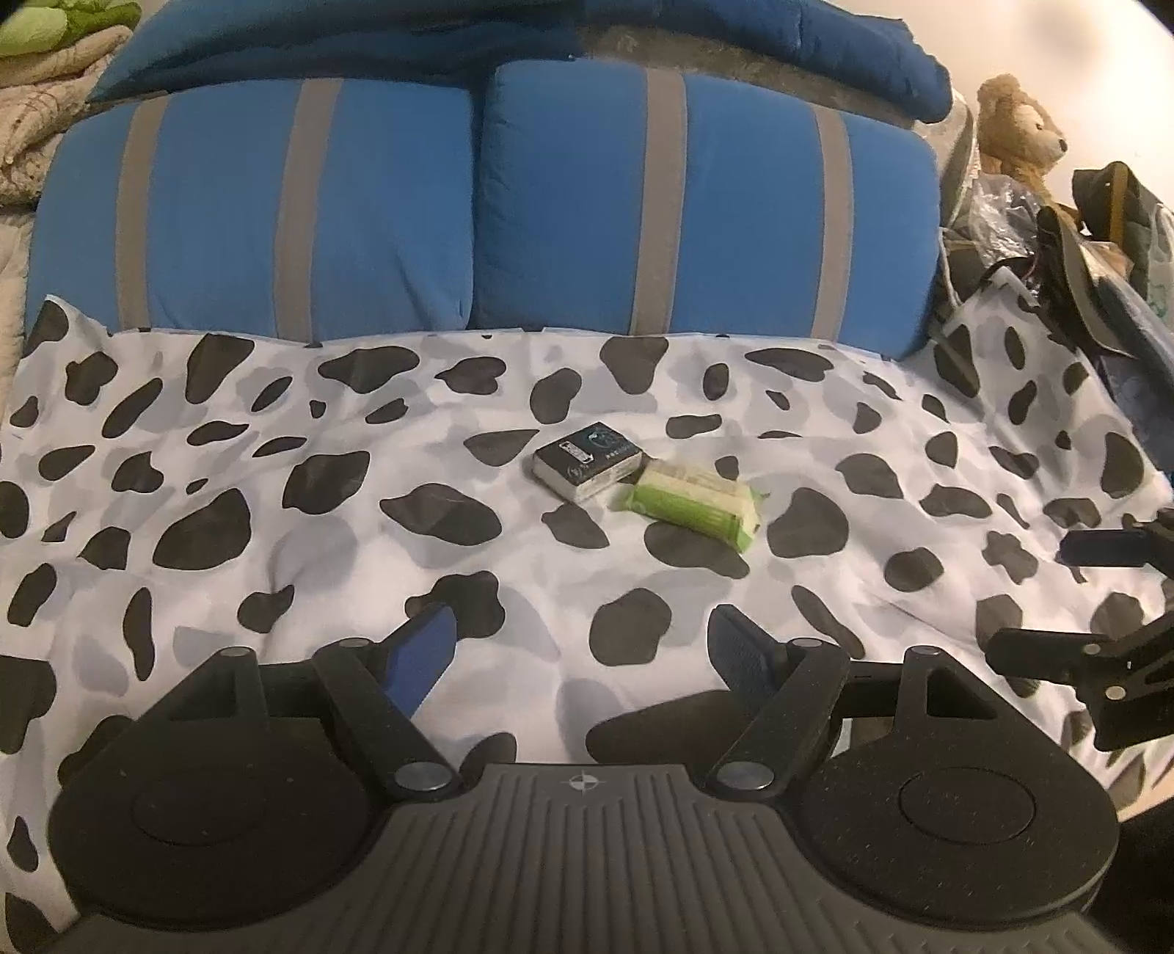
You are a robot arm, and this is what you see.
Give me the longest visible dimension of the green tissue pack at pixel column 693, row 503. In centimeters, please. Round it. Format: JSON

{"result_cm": 9}

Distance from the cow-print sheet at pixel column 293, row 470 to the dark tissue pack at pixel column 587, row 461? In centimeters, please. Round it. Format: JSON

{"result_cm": 23}

